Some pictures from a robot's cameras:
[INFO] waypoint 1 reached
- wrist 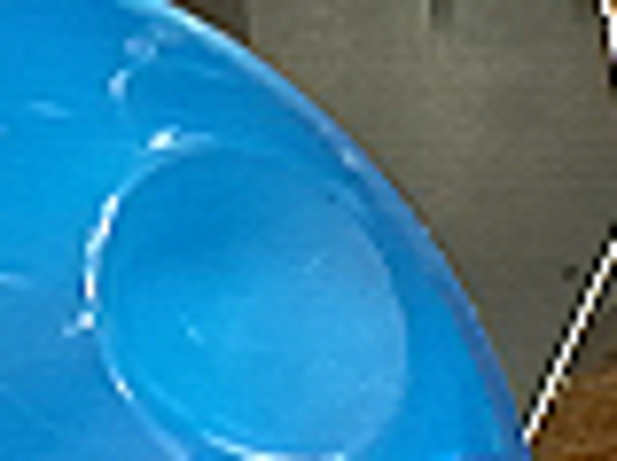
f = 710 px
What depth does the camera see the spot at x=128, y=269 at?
around 19.7 cm
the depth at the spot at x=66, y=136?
around 18.1 cm
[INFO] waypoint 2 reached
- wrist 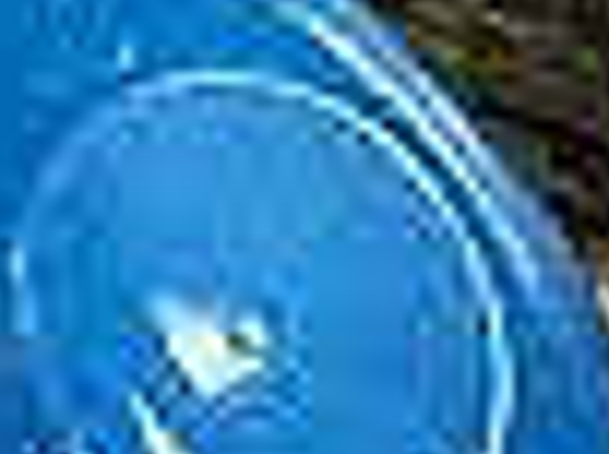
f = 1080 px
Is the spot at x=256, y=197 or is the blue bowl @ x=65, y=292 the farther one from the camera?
the blue bowl @ x=65, y=292
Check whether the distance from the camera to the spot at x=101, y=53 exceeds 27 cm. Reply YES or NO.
NO
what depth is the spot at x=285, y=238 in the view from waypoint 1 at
around 17.0 cm
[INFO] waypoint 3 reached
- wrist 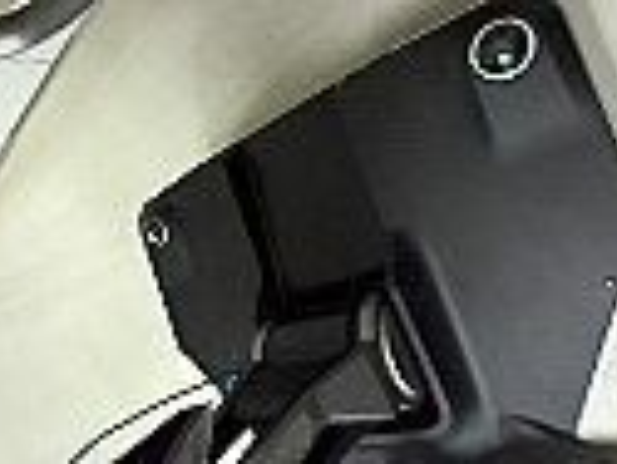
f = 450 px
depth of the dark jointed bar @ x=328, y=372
around 40.0 cm
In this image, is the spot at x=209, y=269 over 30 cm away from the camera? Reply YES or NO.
YES
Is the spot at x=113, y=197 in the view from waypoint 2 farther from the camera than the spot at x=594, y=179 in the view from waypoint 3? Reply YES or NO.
NO
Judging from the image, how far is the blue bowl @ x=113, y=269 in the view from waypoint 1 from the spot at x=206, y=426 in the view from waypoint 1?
around 4.9 cm
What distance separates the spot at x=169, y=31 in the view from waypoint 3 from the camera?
around 92.6 cm
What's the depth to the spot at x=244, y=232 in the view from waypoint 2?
around 18.5 cm
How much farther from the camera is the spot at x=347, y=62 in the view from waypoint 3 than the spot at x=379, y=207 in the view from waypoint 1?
65.9 cm
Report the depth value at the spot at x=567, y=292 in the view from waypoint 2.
around 9.4 cm
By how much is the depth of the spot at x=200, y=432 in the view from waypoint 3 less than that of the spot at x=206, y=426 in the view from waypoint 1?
3.6 cm
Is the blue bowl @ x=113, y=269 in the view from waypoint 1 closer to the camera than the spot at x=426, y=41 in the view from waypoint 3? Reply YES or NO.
YES
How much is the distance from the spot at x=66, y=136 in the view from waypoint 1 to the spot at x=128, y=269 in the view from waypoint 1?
around 3.9 cm
